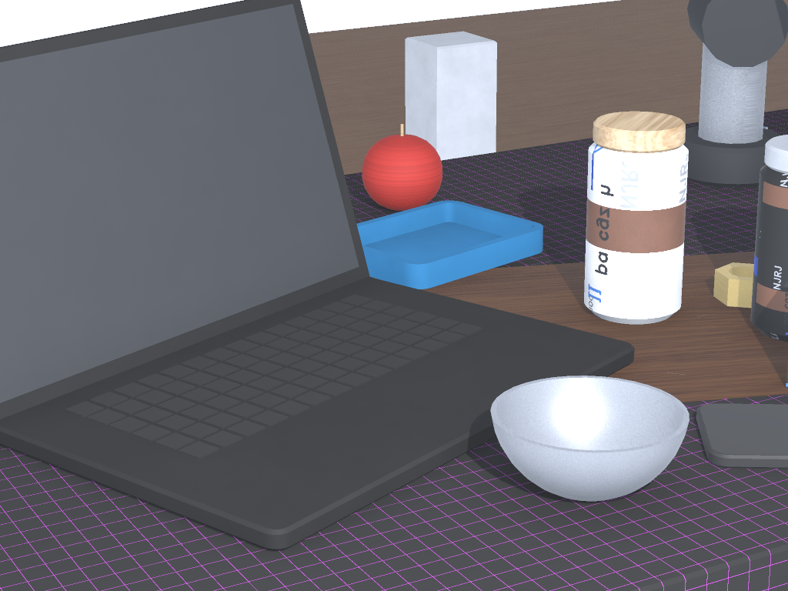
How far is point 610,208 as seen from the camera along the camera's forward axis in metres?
1.166

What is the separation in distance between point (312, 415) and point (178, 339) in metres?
0.145

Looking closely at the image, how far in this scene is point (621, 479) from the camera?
2.966 feet

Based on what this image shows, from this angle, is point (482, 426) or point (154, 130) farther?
point (154, 130)

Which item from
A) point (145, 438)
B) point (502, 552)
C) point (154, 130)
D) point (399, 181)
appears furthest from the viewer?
point (399, 181)

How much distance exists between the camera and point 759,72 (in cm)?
151.1

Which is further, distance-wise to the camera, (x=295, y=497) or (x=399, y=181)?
(x=399, y=181)

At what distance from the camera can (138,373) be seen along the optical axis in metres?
1.079

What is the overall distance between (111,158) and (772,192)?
425 mm

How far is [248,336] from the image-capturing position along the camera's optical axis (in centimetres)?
113.7

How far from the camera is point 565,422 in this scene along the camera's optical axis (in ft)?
3.238

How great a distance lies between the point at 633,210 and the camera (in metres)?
1.159

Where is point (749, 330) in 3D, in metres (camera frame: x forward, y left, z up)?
(1.178, -0.240, -0.024)

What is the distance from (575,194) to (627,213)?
13.60 inches

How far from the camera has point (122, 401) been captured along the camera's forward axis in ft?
3.402

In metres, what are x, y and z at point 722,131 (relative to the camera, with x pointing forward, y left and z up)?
(1.526, -0.288, 0.143)

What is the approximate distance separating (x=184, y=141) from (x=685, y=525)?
431 mm
